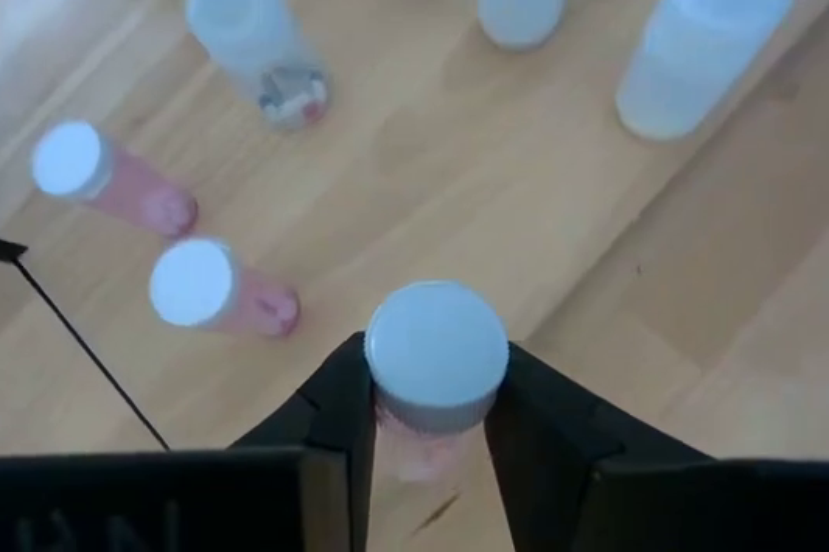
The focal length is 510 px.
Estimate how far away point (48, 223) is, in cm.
28.9
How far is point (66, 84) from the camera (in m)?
0.309
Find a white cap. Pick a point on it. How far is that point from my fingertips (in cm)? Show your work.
Where the fingertips would meet: at (435, 364), depth ≈ 11.0 cm
White cap: at (195, 271), depth ≈ 15.0 cm
Forward = object depth − fingertip depth = 15.0 − 11.0 = 4.0 cm
Right of the fingertips ≈ -6.8 cm
Down from the fingertips ≈ -2.1 cm
Distance = √(forward² + right² + down²) = √(4.0² + (-6.8)² + (-2.1)²) = 8.2 cm
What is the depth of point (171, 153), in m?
0.233
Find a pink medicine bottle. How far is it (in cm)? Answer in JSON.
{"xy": [434, 341], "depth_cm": 9.2}
